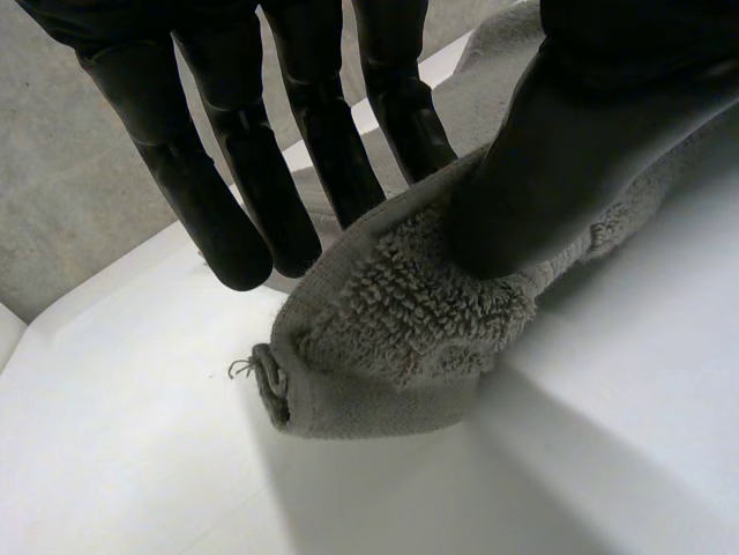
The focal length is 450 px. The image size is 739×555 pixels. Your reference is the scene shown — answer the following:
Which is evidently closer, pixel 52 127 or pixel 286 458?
pixel 286 458

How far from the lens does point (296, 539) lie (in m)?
0.156

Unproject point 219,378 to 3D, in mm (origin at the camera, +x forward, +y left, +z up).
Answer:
(252, 84, -54)

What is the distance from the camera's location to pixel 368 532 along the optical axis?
0.481 feet

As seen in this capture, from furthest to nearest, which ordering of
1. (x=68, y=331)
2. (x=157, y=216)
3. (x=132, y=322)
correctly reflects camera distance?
(x=157, y=216) > (x=68, y=331) > (x=132, y=322)

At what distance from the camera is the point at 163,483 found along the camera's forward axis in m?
0.207

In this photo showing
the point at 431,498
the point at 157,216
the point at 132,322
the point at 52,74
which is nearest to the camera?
the point at 431,498

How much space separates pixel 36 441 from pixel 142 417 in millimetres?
102

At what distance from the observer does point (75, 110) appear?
544 mm

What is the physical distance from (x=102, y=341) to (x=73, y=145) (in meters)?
0.312

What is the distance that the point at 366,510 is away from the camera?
0.501 feet

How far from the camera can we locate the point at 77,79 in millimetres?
536

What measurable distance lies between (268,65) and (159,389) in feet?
1.637

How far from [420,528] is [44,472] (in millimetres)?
241

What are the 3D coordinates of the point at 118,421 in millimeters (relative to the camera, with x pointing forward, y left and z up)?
(267, 150, -83)

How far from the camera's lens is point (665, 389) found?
14.0cm

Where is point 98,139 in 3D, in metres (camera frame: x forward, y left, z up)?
(0.563, 0.341, 0.178)

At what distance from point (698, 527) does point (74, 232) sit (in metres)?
0.676

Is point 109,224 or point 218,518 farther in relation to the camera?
point 109,224

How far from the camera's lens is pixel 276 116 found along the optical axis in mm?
644

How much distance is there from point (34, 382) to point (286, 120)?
0.448m

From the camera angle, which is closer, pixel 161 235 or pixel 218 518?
pixel 218 518

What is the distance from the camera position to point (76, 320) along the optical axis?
1.535 feet
